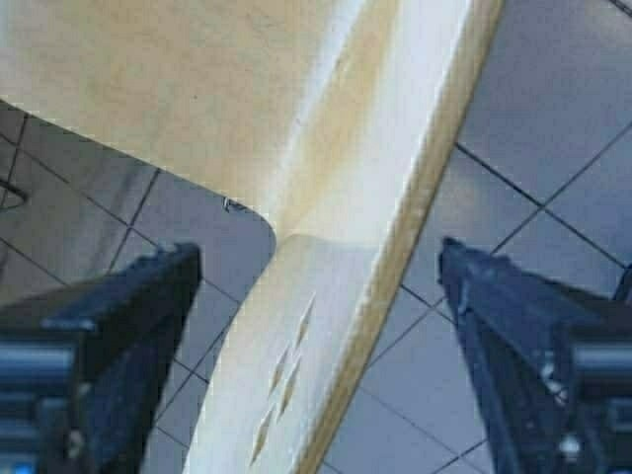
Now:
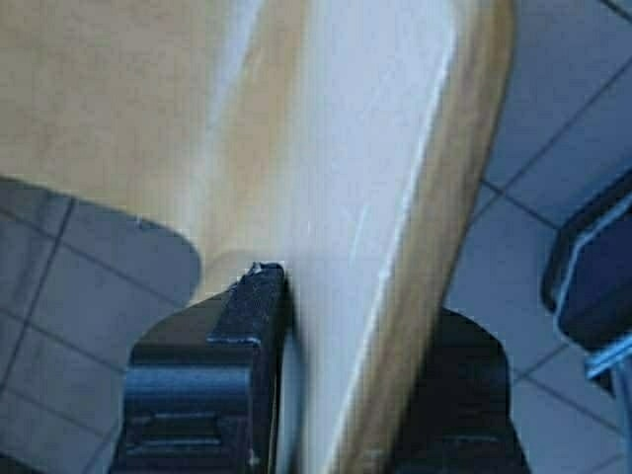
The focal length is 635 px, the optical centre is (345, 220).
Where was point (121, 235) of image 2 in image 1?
[187, 224]
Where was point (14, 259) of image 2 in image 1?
[90, 241]
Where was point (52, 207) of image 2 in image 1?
[128, 195]
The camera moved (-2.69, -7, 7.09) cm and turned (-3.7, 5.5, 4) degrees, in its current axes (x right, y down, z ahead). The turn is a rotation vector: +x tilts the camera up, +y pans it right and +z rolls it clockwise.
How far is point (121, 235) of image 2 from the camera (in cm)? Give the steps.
Match in image 1: (187, 224)
Lens distortion: small
With the camera's turn undone = (187, 224) rotated by (3.7, -5.5, -4) degrees = (120, 196)
Parallax in y = 196 - 235 = -39 px
Pixels from centre = 196 - 220 = -24 px
Depth = (focal length * move down - pixels from centre * move ahead) / parallax = (635 * (-7) - (-24) * 7.09) / (-39) = (-4445 - (-170.16)) / (-39) = -4274.84 / (-39) = 109.6 cm
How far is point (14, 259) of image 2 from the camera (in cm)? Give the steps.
Match in image 1: (90, 241)
Lens distortion: small
With the camera's turn undone = (90, 241) rotated by (3.7, -5.5, -4) degrees = (17, 221)
Parallax in y = 221 - 259 = -38 px
Pixels from centre = 221 - 220 = 1 px
Depth = (focal length * move down - pixels from centre * move ahead) / parallax = (635 * (-7) - 1 * 7.09) / (-38) = (-4445 - 7.09) / (-38) = -4452.09 / (-38) = 117.2 cm
